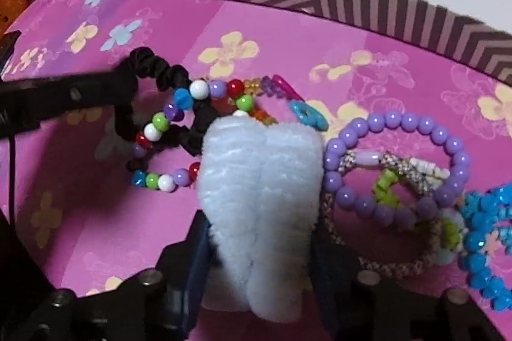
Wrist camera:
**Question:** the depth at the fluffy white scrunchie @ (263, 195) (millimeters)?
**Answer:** 108 millimeters

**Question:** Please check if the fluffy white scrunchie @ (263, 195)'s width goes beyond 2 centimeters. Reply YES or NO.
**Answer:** YES

